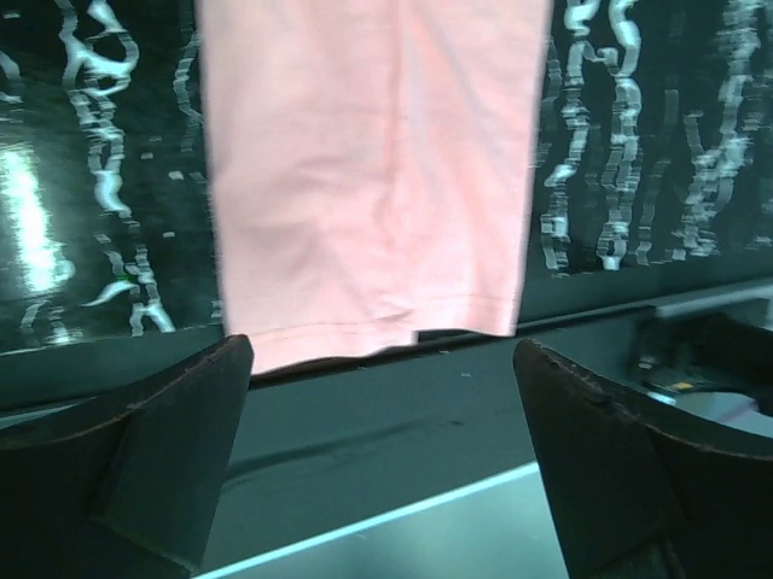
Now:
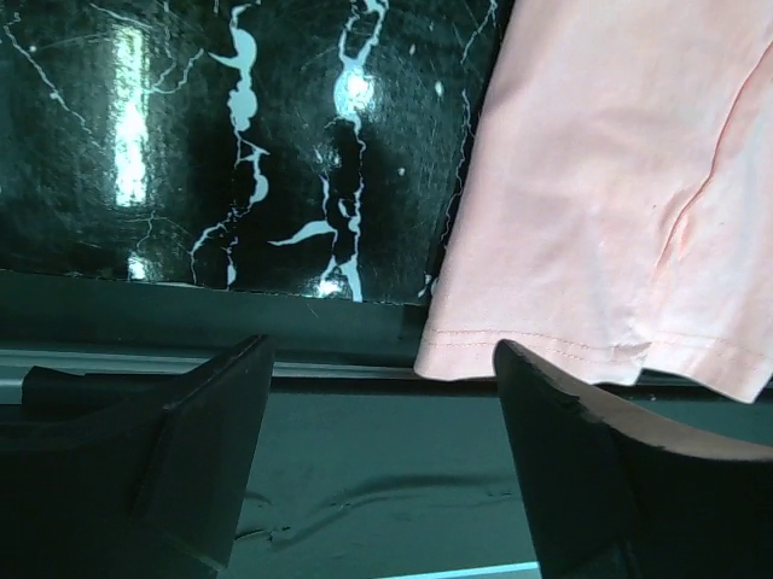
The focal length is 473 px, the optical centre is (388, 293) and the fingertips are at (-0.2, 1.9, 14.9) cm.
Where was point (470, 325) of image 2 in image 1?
[259, 328]
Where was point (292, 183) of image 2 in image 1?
[87, 261]
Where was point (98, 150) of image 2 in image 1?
out of view
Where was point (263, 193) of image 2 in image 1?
[72, 271]
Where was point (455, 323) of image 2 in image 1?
[247, 330]
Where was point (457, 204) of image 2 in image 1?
[214, 247]
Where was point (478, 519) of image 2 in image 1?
[337, 480]
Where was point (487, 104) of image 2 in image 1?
[210, 176]
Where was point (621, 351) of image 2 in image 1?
[386, 320]
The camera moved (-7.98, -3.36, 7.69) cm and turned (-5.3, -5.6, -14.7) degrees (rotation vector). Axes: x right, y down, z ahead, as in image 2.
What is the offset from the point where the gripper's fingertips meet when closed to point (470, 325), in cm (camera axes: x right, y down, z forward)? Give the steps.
In image 1: (259, 328)
Lens distortion: small
With the camera's turn undone = (259, 328) rotated by (5.3, 5.6, 14.7) degrees = (308, 257)
Disparity in x = 308 - 470 = -162 px
Pixels from centre = 308 - 388 = -80 px
Depth = (focal length · move right - pixels from centre · move ahead) / disparity = (473 · (-7.98) - (-80) · 7.69) / (-162) = (-3774.54 - (-615.2)) / (-162) = -3159.34 / (-162) = 19.5 cm
Right of the camera = (x - centre x) · depth / focal length = (470 - 388) · 19.5 / 473 = 3.4 cm
Down from the camera = (y - centre y) · depth / focal length = (325 - 293) · 19.5 / 473 = 1.3 cm
Offset = (right, down, depth) - fingertips = (3.4, 1.3, 19.5) - (-0.2, 1.9, 14.9) = (3.6, -0.6, 4.6) cm
Between the fingers? no
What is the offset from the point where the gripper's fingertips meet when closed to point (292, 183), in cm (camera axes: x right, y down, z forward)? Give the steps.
In image 1: (87, 261)
Lens distortion: small
With the camera's turn undone = (87, 261) rotated by (5.3, 5.6, 14.7) degrees = (166, 153)
Disparity in x = 166 - 292 = -126 px
Pixels from centre = 166 - 388 = -222 px
Depth = (focal length · move right - pixels from centre · move ahead) / disparity = (473 · (-7.98) - (-222) · 7.69) / (-126) = (-3774.54 - (-1707.18)) / (-126) = -2067.36 / (-126) = 16.4 cm
Right of the camera = (x - centre x) · depth / focal length = (292 - 388) · 16.4 / 473 = -3.3 cm
Down from the camera = (y - centre y) · depth / focal length = (183 - 293) · 16.4 / 473 = -3.8 cm
Offset = (right, down, depth) - fingertips = (-3.3, -3.8, 16.4) - (-0.2, 1.9, 14.9) = (-3.1, -5.7, 1.5) cm
Between the fingers? no
